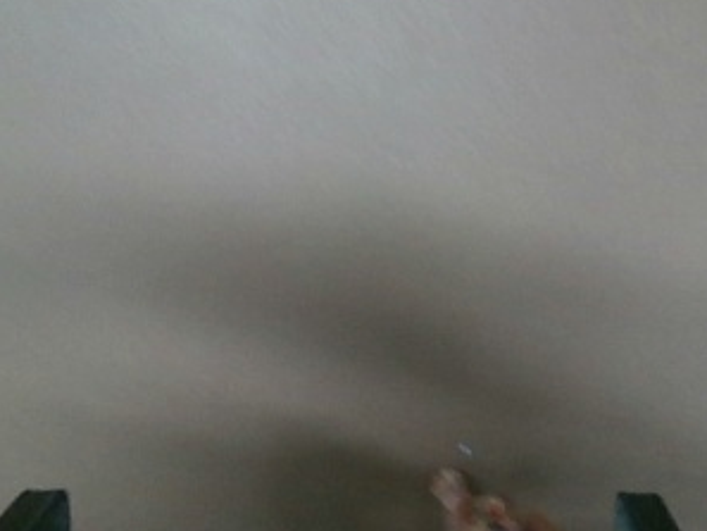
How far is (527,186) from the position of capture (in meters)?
0.28

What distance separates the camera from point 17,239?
0.926 feet

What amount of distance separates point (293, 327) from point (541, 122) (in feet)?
0.32

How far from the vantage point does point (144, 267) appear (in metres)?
0.28

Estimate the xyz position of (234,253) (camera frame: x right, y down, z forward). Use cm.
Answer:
(-3.6, -0.4, 28.3)

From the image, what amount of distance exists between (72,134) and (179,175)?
34mm

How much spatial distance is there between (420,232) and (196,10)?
94mm

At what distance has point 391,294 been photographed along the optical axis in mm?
285

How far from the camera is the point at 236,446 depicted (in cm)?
29.3

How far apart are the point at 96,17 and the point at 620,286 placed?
0.18 m

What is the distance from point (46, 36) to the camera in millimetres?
272

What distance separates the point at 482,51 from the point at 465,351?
0.09 metres

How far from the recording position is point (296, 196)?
280 mm

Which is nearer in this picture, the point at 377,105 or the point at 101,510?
the point at 377,105

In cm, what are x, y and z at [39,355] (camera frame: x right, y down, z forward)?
(-9.5, 2.7, 28.9)

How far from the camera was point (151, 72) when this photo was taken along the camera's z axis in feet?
0.90

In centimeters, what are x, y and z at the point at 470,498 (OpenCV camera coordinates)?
(3.7, 7.2, 29.5)

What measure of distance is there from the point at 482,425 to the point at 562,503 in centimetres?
3.6

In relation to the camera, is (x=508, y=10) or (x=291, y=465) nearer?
(x=508, y=10)

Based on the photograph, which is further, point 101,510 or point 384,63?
point 101,510

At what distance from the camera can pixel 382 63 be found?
0.893 ft
